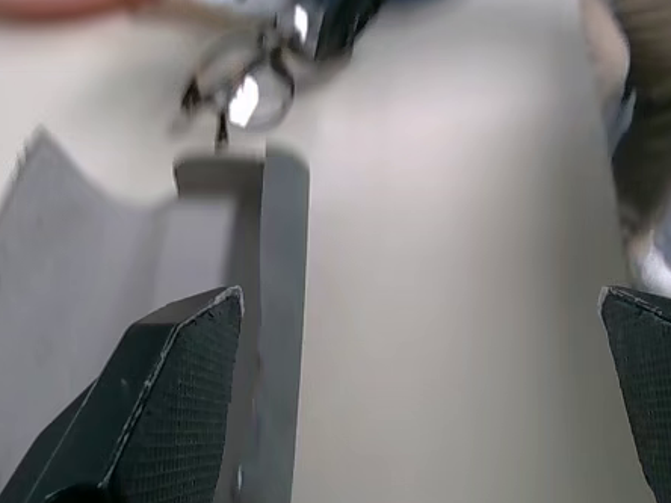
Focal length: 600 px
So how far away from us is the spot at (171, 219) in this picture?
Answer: 276 mm.
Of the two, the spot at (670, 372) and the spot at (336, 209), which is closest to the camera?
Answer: The spot at (670, 372).
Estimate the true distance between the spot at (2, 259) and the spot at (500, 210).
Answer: 202 mm.
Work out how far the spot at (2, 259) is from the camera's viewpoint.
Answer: 221 mm.
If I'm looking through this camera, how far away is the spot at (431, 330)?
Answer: 227 mm.
